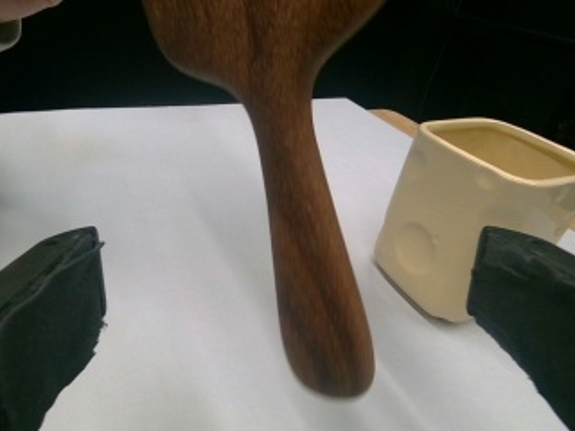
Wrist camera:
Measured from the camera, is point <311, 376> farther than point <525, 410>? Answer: nope
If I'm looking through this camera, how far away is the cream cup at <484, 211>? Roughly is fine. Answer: 21 cm
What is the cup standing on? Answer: A white surface
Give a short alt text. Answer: A wooden utensil and a cream cup seen between two dark gripper fingers.
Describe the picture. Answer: A dark brown wooden utensil is held upright over a white surface, with a cream-coloured cup to its right and dark gripper fingers at both sides.
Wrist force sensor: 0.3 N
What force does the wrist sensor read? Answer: The wrist force sensor reads 0.3 N.
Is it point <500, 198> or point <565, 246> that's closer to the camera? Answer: point <500, 198>
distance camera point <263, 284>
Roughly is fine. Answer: 26 cm
